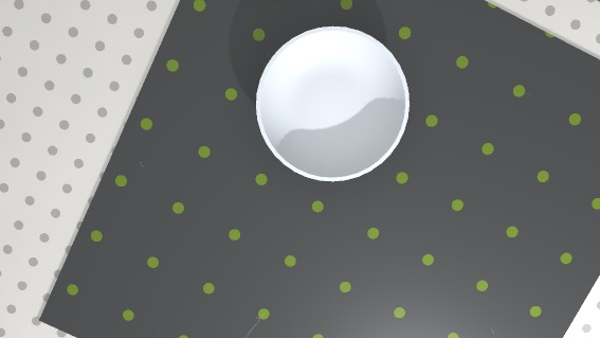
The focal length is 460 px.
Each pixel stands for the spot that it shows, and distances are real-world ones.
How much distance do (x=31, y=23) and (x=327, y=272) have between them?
312mm

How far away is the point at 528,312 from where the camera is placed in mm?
395

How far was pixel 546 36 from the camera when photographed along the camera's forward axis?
0.371 m

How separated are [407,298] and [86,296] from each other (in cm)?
27.2

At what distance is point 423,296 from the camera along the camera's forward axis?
0.391 meters

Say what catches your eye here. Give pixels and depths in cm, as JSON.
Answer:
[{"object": "bowl", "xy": [332, 104], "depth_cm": 36.8}]

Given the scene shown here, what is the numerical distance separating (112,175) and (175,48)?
115 millimetres

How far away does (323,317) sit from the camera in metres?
0.391

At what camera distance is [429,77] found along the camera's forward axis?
372mm

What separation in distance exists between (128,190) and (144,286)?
0.272 feet

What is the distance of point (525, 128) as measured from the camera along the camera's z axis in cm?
37.8

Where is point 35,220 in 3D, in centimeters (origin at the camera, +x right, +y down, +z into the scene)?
(-22.1, 4.3, 37.8)

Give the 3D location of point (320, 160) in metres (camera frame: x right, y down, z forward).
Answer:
(0.016, -0.007, 0.366)

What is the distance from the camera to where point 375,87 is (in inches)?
14.36

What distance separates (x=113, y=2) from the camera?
14.20 inches
